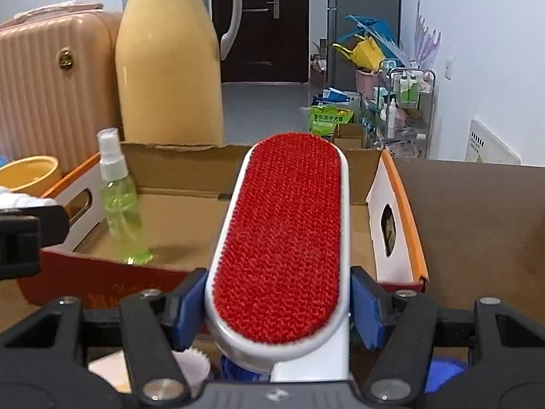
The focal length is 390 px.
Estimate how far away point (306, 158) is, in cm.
17.6
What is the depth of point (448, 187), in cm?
49.2
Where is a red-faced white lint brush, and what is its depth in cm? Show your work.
Pixel: (280, 241)
Endpoints: (213, 255), (350, 258)
Span in the image = √((350 − 213)² + (258 − 255)²) = 137 px
Real span ≈ 4.8 cm
Depth = focal length × real span / span in the image = 390 × 4.8 / 137 = 13.7 cm
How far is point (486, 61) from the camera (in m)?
1.233
